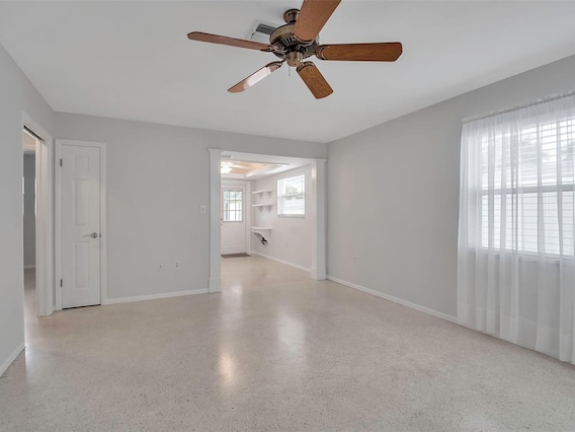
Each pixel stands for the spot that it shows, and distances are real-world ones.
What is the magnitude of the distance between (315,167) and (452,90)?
8.81 ft

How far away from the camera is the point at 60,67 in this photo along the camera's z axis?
106 inches

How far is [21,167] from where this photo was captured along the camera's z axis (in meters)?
2.69

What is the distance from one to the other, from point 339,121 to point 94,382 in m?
3.89

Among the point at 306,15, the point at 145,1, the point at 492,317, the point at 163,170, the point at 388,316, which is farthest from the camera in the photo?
the point at 163,170

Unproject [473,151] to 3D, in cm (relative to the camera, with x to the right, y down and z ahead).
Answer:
(192, -66, 318)

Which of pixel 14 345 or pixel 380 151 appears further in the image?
pixel 380 151

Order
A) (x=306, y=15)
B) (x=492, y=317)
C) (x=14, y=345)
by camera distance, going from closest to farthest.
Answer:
(x=306, y=15), (x=14, y=345), (x=492, y=317)

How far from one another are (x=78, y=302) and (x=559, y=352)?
16.9 ft

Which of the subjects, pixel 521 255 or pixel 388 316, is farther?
pixel 388 316

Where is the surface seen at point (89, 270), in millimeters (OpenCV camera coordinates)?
(-2576, 706, 4020)

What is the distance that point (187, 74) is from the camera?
2.84 m

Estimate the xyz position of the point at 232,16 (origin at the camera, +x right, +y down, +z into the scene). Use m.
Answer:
(-0.36, -1.30, 2.02)

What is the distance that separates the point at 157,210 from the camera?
4.38 m

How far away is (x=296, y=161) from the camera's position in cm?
580

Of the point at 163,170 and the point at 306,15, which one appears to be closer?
the point at 306,15

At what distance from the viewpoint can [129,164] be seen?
166 inches

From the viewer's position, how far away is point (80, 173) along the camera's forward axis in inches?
157

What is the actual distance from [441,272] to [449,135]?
157 cm

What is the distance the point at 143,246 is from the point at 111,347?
1.75m

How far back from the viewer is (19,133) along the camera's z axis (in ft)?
8.66

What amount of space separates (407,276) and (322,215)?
200cm

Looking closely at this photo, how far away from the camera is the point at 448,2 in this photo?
1.90m
